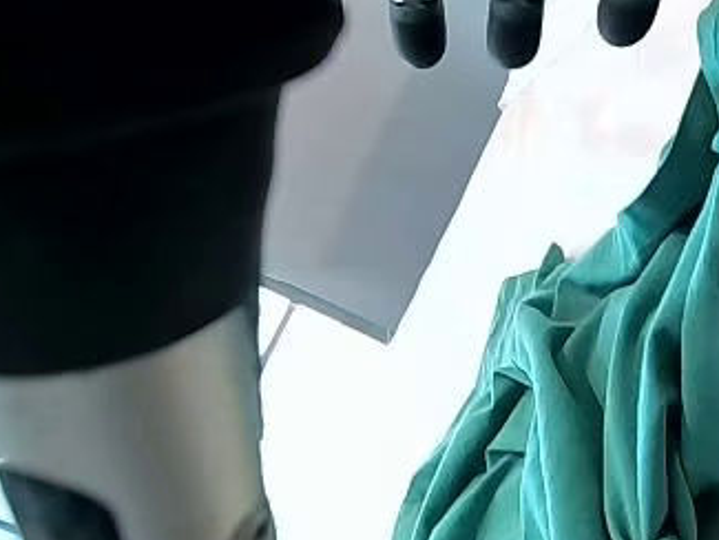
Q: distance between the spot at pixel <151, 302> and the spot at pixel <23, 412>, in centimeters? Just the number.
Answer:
1.5
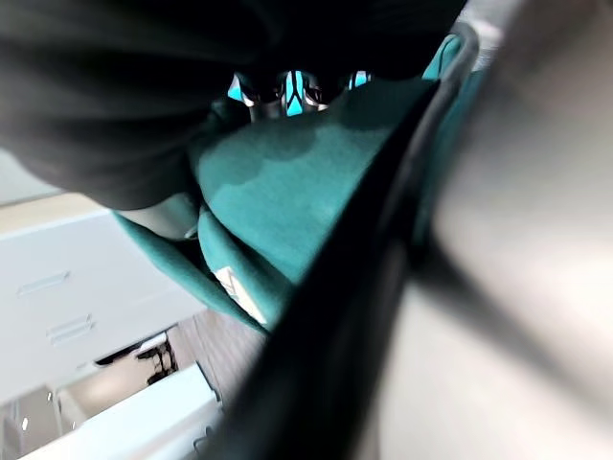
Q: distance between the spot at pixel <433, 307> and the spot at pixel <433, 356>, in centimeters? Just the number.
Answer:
1.2
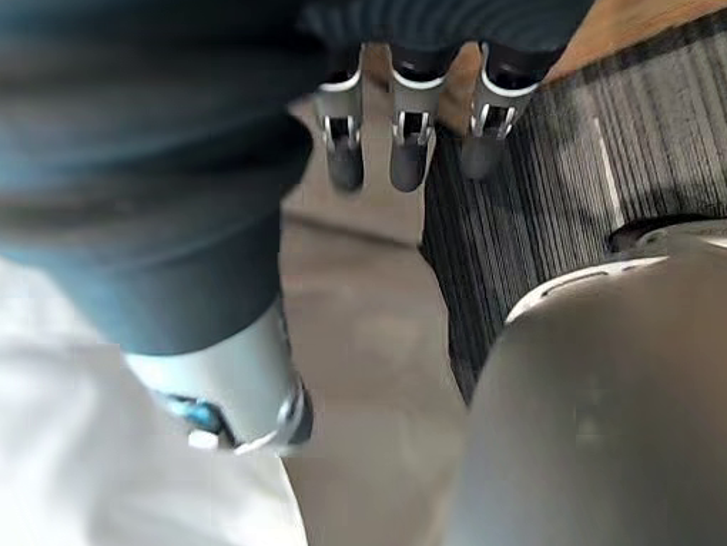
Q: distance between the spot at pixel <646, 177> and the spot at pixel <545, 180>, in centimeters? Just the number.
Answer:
13.1
